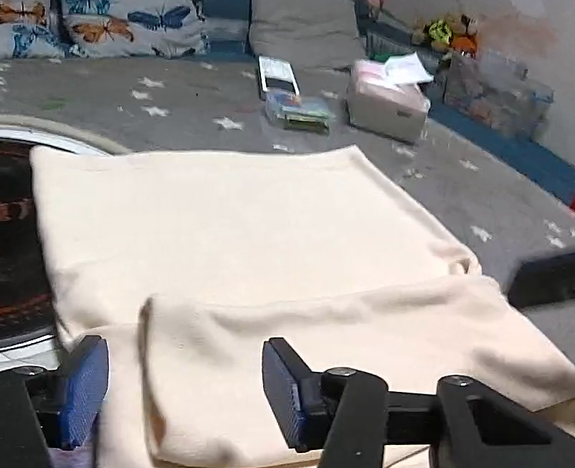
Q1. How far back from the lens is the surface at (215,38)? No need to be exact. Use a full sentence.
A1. The distance from the camera to the surface at (215,38) is 225 cm.

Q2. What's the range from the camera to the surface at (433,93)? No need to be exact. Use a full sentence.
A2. The camera sees the surface at (433,93) at a depth of 236 cm.

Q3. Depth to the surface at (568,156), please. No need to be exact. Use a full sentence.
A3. The camera sees the surface at (568,156) at a depth of 212 cm.

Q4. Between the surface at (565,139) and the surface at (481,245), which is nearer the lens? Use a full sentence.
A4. Weighing the surface at (481,245) against the surface at (565,139) for camera distance, the nearer is the surface at (481,245).

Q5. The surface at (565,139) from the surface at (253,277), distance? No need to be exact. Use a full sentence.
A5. The distance from the surface at (565,139) to the surface at (253,277) is 227 cm.

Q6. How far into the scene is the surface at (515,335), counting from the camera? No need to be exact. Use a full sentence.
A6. From the viewpoint of this photo, the surface at (515,335) is 29 cm away.

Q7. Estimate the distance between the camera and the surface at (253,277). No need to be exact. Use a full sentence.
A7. Along the camera's viewing axis, the surface at (253,277) is 30 cm out.

